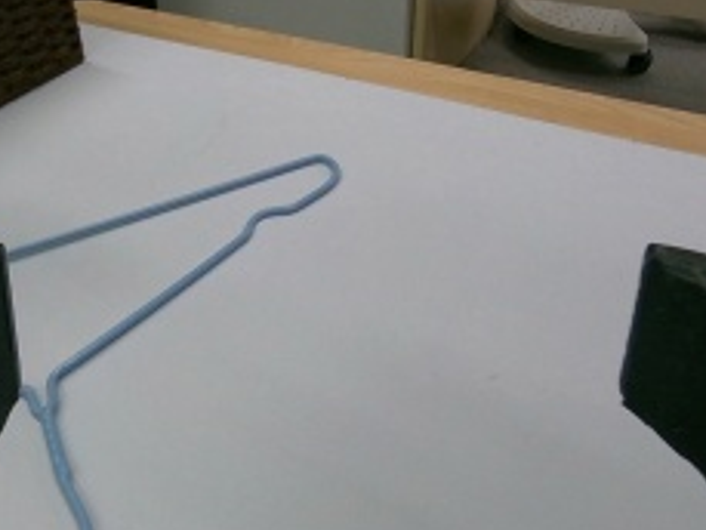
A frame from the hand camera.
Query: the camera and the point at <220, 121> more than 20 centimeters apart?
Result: yes
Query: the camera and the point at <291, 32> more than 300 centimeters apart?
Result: no
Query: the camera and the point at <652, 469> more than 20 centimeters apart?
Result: yes
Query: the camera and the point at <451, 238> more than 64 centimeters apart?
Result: no
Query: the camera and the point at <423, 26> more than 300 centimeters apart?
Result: no
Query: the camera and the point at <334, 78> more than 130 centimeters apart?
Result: no
